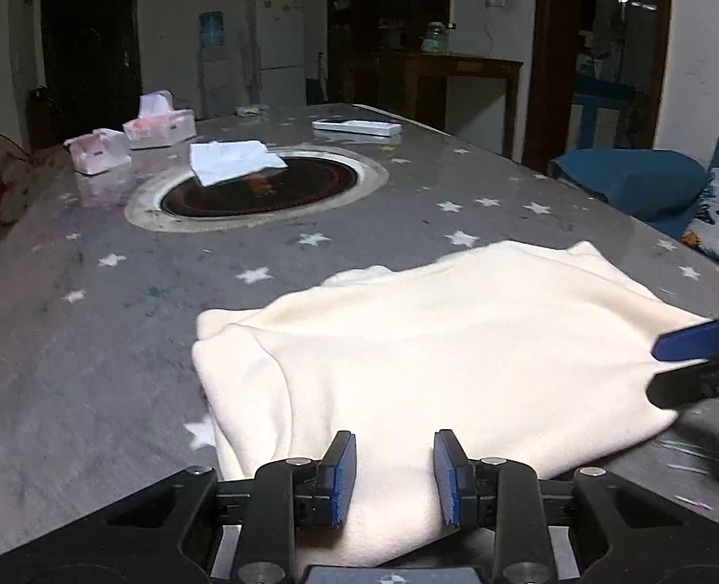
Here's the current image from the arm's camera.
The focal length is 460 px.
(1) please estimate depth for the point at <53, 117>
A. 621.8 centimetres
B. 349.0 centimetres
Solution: B
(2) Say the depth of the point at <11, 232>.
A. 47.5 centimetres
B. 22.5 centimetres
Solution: A
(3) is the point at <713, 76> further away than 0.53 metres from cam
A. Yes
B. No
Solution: A
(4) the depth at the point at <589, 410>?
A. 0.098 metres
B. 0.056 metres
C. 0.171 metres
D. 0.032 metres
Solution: C
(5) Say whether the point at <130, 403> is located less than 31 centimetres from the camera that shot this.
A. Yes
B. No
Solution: A
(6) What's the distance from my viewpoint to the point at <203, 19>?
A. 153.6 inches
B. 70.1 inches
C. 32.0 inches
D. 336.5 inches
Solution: A
